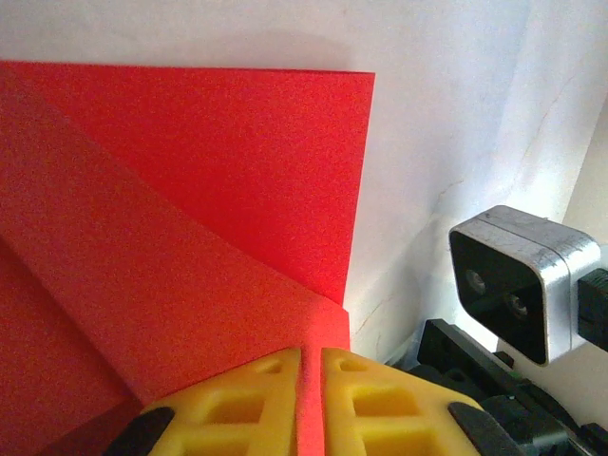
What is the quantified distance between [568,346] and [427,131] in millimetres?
83

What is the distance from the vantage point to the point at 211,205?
0.213 ft

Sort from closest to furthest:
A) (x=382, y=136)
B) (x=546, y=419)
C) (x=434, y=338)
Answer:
(x=382, y=136)
(x=546, y=419)
(x=434, y=338)

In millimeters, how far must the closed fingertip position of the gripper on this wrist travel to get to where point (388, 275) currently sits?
56

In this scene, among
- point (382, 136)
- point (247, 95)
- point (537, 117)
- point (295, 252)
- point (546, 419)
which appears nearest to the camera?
point (247, 95)

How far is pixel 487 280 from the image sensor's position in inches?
5.33

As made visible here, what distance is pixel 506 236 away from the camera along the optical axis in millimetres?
126

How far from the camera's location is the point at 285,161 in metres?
0.072

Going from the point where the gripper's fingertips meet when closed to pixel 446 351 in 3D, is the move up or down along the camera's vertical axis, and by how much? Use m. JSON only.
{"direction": "down", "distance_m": 0.022}

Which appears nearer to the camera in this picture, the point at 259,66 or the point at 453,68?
the point at 259,66

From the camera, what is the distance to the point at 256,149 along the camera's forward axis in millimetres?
67

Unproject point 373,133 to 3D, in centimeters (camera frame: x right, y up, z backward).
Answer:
(1.9, 2.6, -10.2)

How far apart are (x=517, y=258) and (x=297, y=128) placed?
0.086 m

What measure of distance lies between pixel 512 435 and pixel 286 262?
100 millimetres

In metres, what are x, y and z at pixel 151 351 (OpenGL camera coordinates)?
(-0.026, -0.021, -0.062)

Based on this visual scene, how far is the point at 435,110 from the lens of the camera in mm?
124

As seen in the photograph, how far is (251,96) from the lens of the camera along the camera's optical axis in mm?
63

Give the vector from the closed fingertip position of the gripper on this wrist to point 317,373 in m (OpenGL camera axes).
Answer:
(0.002, -0.004, -0.005)

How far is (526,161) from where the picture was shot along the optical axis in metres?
0.239

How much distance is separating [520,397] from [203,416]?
4.96 inches

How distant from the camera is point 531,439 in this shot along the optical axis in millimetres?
118

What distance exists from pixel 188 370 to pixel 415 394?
0.042 meters

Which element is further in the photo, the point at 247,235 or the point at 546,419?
the point at 546,419

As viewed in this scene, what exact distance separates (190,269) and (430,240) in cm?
12.0

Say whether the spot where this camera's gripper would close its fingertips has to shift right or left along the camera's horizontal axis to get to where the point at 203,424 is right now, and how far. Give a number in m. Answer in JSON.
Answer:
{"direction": "left", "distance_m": 0.018}

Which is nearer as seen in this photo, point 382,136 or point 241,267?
point 241,267

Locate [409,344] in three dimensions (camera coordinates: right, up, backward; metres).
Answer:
(0.051, -0.057, -0.182)
